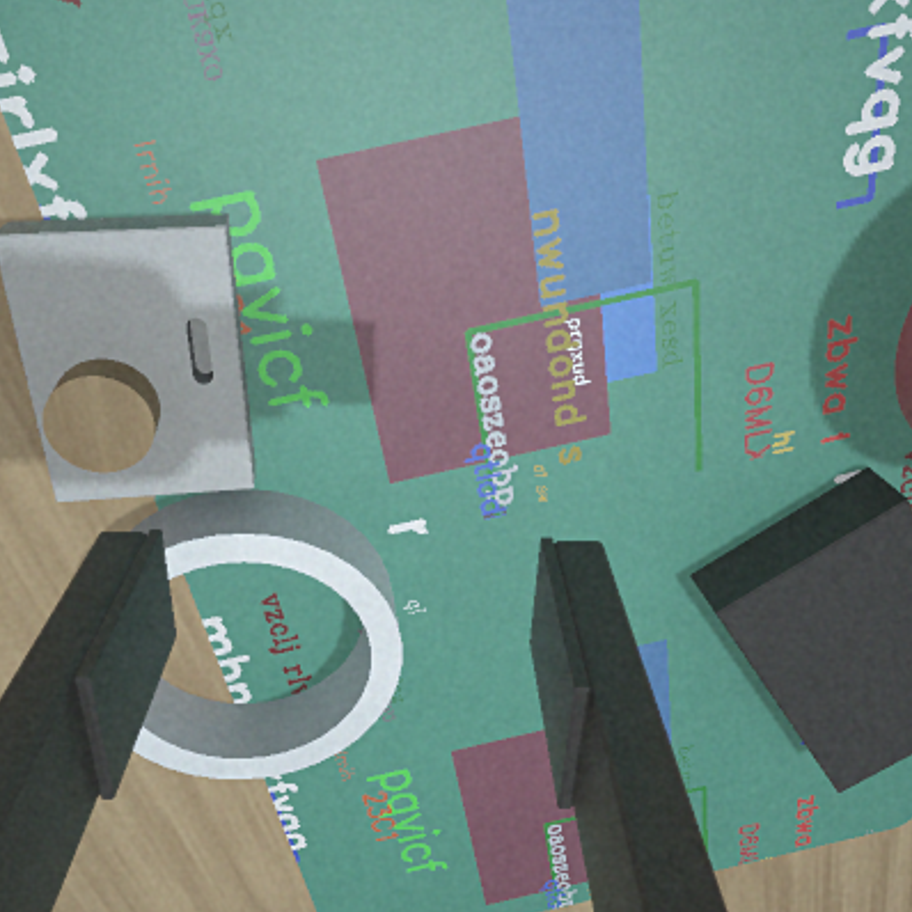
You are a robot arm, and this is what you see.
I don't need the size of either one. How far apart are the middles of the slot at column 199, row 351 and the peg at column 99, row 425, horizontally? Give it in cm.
roughly 3 cm
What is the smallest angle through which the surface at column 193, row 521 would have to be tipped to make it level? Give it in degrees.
roughly 90 degrees
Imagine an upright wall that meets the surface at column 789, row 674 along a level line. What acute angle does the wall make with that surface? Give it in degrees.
roughly 90 degrees
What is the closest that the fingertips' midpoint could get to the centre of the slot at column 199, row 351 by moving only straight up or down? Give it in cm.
roughly 4 cm
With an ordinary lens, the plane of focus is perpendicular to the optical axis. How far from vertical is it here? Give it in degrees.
roughly 60 degrees
